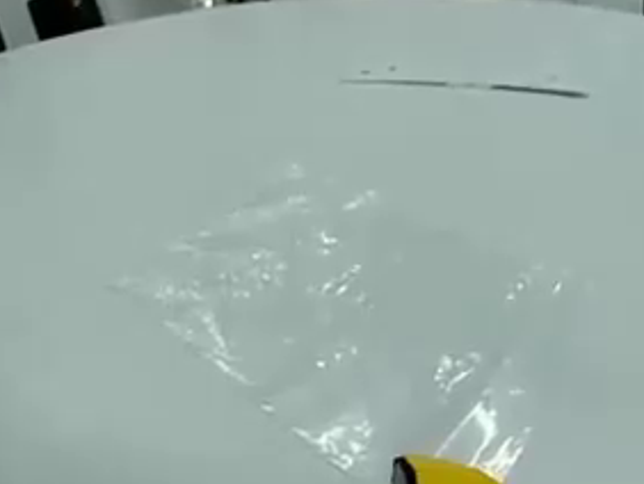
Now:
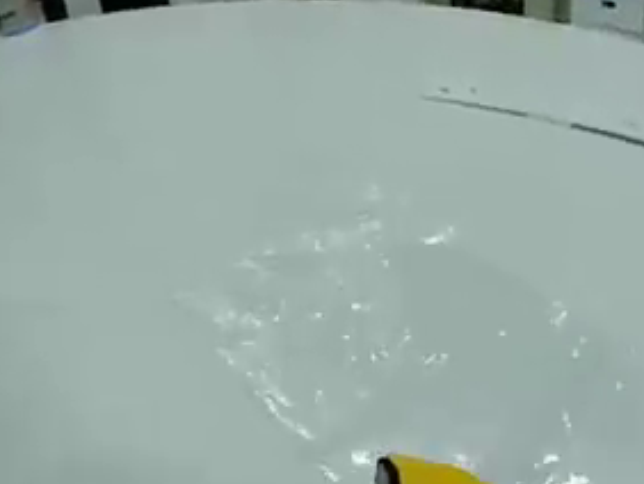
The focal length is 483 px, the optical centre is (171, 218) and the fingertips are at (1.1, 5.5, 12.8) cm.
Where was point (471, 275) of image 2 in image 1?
[399, 232]
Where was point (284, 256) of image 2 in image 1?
[218, 236]
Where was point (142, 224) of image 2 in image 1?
[90, 226]
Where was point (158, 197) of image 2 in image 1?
[104, 200]
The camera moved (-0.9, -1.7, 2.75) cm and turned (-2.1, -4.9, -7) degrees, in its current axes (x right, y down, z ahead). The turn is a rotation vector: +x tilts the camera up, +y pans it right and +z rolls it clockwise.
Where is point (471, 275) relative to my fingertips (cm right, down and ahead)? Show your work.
Same point in image 1: (399, 232)
Lens distortion: too large to triangulate
Estimated depth ≈ 23.8 cm
Right of the camera ≈ 17.3 cm
Down from the camera ≈ 3.2 cm
Offset = (right, down, depth) − fingertips = (17.3, 3.2, 23.8) − (1.1, 5.5, 12.8) = (16.2, -2.3, 11.0) cm
Would closing now pinch that exact spot? no
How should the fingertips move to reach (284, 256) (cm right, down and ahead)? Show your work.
Same point in image 1: (218, 236)
Lens distortion: small
Corrected for the turn = (218, 236) rotated by (2.1, 4.9, 7) degrees = (258, 227)
Disparity in y = 227 − 256 = -29 px
Pixels from centre = 227 − 218 = 9 px
Depth = (focal length × move down − pixels from centre × move ahead) / disparity = (483 × (-1.7) − 9 × 2.75) / (-29) = (-821.1 − 24.75) / (-29) = -845.85 / (-29) = 29.2 cm
Right of the camera = (x − centre x) × depth / focal length = (284 − 171) × 29.2 / 483 = 6.8 cm
Down from the camera = (y − centre y) × depth / focal length = (256 − 218) × 29.2 / 483 = 2.3 cm
Offset = (right, down, depth) − fingertips = (6.8, 2.3, 29.2) − (1.1, 5.5, 12.8) = (5.7, -3.2, 16.4) cm
Would closing now pinch that exact spot? no
